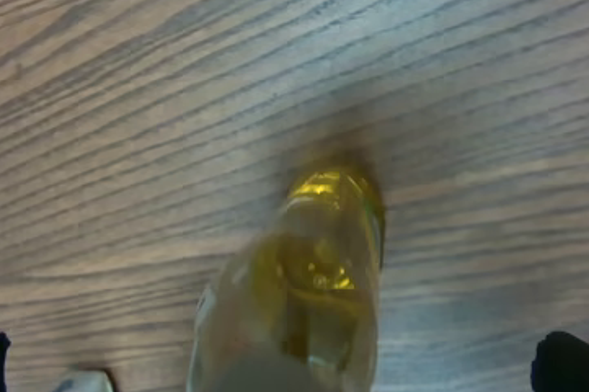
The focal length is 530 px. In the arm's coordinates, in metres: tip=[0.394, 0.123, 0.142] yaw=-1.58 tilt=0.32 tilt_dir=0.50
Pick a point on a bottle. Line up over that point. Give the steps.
Bottle: at (284, 347)
Spot straight below the gripper: (281, 356)
Gap right in the image ~ 0.000 m
Gap up in the image ~ 0.000 m
Image right, in the arm's axes = (cos(yaw), sin(yaw)) = (cos(-1.58), sin(-1.58)) = (-0.009, -1.000)
Image up, in the arm's axes = (-sin(yaw), cos(yaw)) = (1.000, -0.009)
Move = gap right * image right + gap up * image up = 0.000 * (-0.009, -1.000) + 0.000 * (1.000, -0.009) = (0.000, 0.000) m
Target = tip + move = (0.394, 0.123) + (0.000, 0.000) = (0.394, 0.123) m
Length of the move = sqrt(0.000**2 + 0.000**2) = 0.000 m
Lined up before moving (within 0.02 m)? 0.000 < 0.02, so yes
